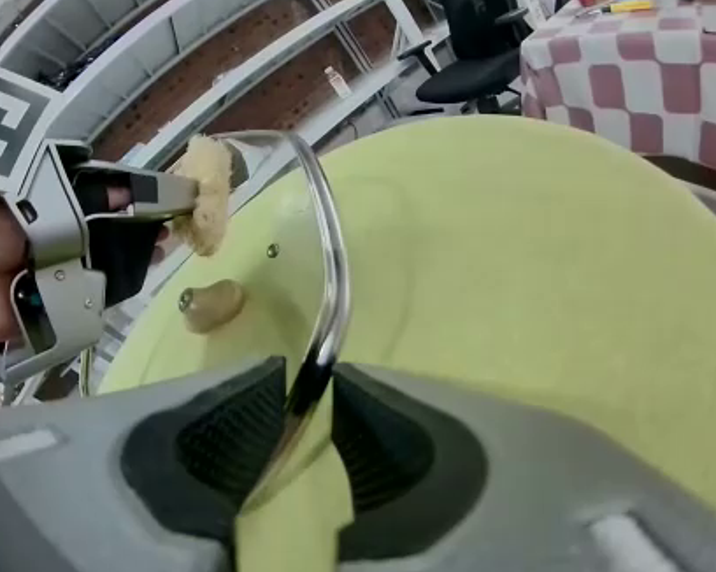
how far apart the spot at (430, 346) and the tan knob near (211, 302)
I need it in centimeters. Leave out the unit.
17.1
I'm wondering how far the spot at (251, 211) is from the spot at (337, 100). I need it in centimeters. Leave out the unit.
128.3
How far is the spot at (441, 113) to the spot at (221, 325)? I need it in centimeters. Leave out the unit.
178.1
Tell which is farther away: the spot at (337, 100) or the tan knob near (211, 302).
spot at (337, 100)
Depth difference? the spot at (221, 325) vs. the spot at (430, 346). I need it in centimeters. Leave out the unit.
9.0
Assess if the spot at (416, 58) is at a larger distance from the camera than the spot at (441, 113). Reply YES or NO.
NO.
How far is the spot at (416, 58) located from the spot at (369, 67)? I need it in centimeters. Leave out the unit.
61.5
Is the camera closer to the spot at (251, 211) than to the spot at (369, 67)? Reply YES or NO.
YES.
